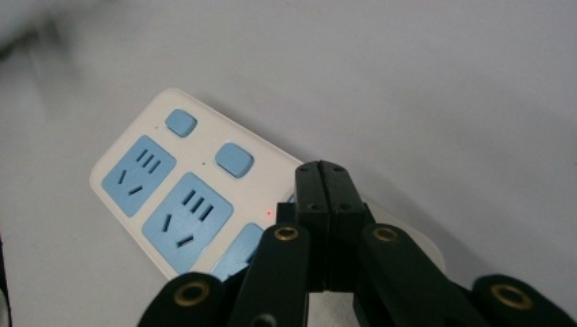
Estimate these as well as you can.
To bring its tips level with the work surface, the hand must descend 0.030 metres.
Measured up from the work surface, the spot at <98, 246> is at 0.000 metres.
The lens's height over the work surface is 0.133 metres.
